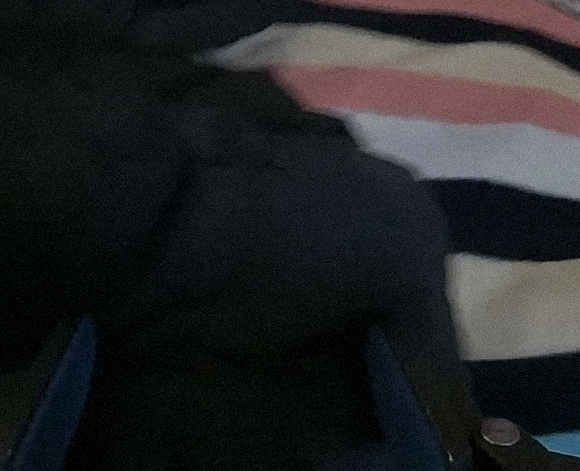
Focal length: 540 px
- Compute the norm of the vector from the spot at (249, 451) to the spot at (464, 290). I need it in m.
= 0.138
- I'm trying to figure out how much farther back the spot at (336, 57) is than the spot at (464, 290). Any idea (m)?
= 0.088
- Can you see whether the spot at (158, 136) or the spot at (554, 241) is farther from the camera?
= spot at (554, 241)
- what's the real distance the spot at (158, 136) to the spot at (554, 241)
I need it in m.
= 0.195
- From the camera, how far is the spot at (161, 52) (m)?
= 0.245
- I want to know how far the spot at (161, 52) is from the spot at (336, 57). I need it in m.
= 0.112
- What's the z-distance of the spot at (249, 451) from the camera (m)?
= 0.112
